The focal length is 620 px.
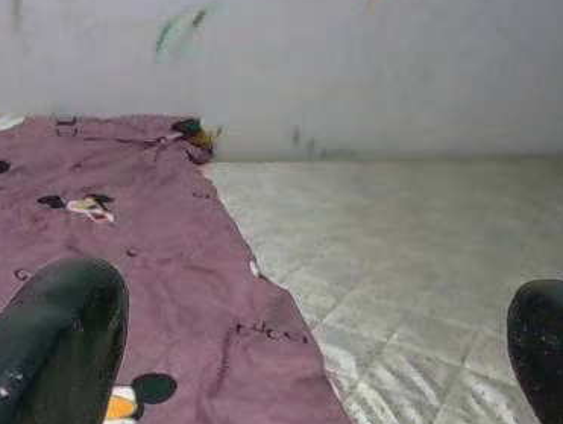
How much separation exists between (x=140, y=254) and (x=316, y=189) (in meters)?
0.491

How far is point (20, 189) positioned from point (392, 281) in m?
0.630

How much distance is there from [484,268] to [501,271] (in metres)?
0.028

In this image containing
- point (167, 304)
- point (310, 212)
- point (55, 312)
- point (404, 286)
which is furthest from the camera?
point (310, 212)

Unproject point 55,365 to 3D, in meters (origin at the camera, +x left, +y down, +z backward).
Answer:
(0.026, 0.018, -0.071)

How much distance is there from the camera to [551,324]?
88mm

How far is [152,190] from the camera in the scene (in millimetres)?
1126

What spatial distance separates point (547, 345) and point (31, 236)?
3.032ft

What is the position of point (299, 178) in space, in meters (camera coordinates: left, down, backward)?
(-0.039, -0.070, -1.343)

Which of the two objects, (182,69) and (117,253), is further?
(182,69)

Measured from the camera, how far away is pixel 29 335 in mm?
73

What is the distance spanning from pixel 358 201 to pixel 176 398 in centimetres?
70.2

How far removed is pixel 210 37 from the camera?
131.6cm

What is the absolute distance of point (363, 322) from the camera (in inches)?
32.75

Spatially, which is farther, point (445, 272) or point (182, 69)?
point (182, 69)

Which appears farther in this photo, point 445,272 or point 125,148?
point 125,148

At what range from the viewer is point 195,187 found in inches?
46.18

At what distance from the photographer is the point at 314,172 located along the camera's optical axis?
1.385m

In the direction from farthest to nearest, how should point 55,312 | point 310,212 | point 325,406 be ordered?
point 310,212, point 325,406, point 55,312

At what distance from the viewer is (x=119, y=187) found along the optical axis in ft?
3.650

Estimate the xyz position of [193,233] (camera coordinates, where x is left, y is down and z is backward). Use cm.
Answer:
(14.0, 3.5, -98.5)

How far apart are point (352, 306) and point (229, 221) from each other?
0.299 meters

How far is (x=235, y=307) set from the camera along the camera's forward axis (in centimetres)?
79.9
